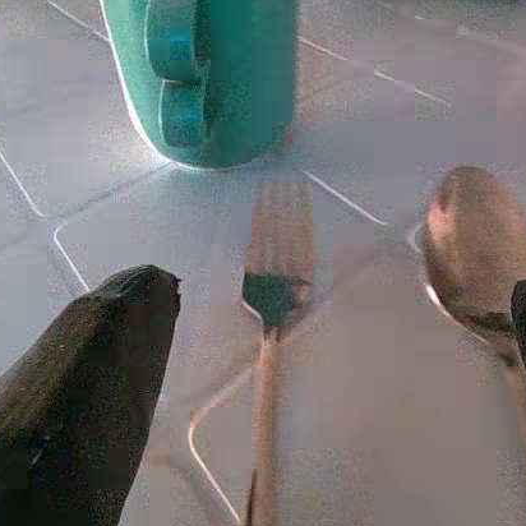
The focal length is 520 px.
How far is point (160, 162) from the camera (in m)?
0.240
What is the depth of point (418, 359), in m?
0.154
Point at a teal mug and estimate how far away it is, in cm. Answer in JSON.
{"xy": [203, 28], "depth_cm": 17.7}
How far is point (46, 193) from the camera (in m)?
0.222
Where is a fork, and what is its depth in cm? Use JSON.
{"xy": [280, 270], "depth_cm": 18.2}
